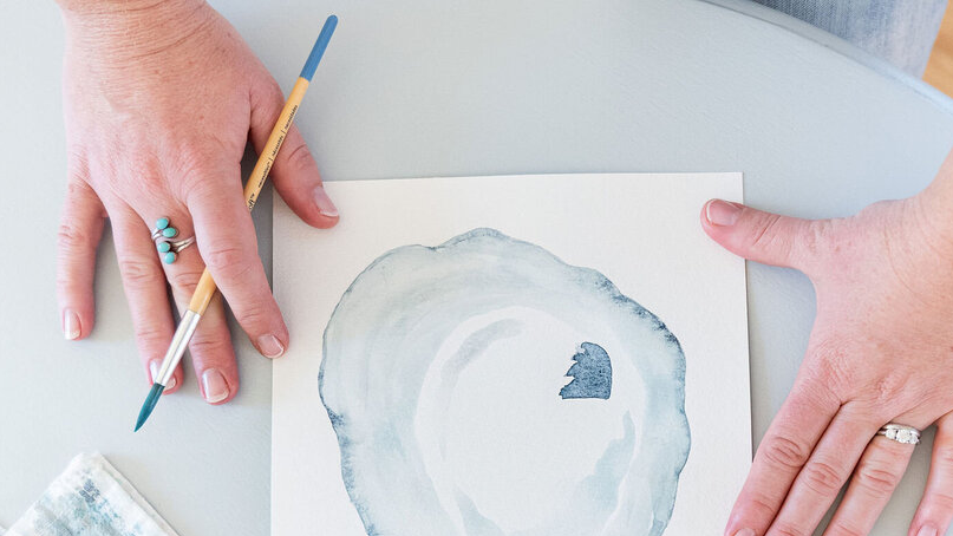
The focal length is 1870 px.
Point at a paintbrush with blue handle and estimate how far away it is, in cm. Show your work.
Pixel: (249, 196)
Opposite edges: (135, 430), (334, 14)
Apparent size = √((334 - 135)² + (430 - 14)²) = 461 px
Actual size ≈ 19.3 cm
Depth = focal length × actual size / apparent size = 1870 × 19.3 / 461 = 78.3 cm
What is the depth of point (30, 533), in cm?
77.6
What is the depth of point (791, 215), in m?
0.819
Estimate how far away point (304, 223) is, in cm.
81.6
